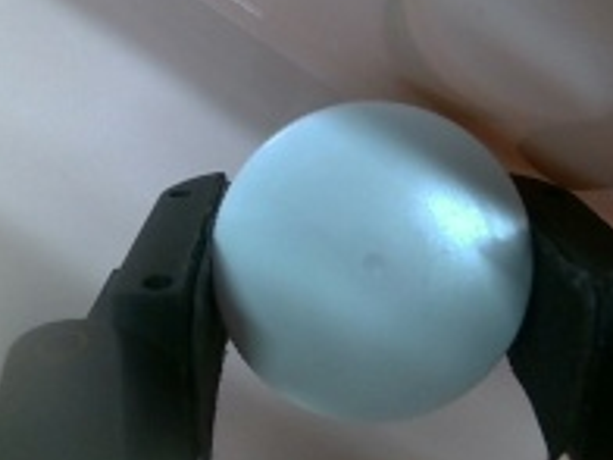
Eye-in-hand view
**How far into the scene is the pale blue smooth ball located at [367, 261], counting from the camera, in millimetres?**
About 84 mm.

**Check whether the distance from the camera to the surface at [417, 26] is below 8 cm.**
No.

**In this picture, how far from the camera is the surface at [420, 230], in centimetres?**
About 8 cm.

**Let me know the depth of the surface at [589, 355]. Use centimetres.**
About 7 cm.

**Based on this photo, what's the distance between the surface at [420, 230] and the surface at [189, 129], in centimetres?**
About 7 cm.

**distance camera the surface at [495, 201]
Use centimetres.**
About 9 cm.

